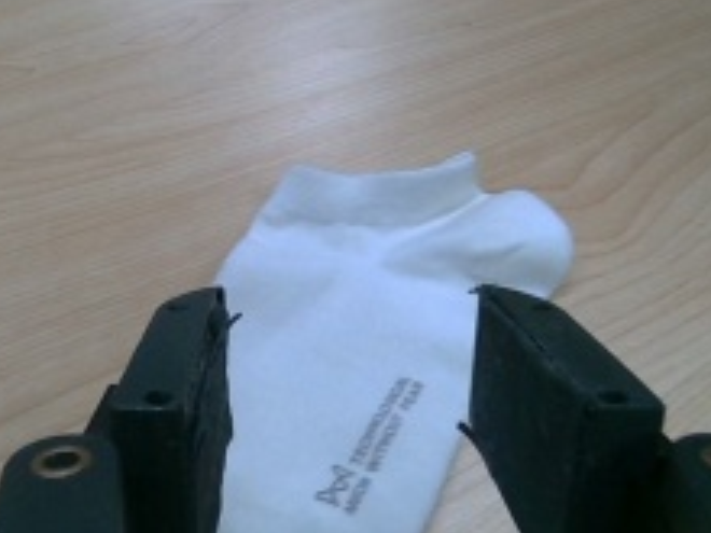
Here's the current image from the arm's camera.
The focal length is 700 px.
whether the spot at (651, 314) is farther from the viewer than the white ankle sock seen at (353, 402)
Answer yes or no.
Yes
